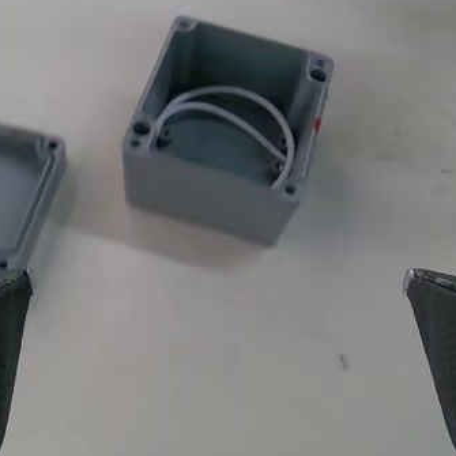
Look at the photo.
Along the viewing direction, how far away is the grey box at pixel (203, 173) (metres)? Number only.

0.200

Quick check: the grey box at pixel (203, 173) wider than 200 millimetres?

nope

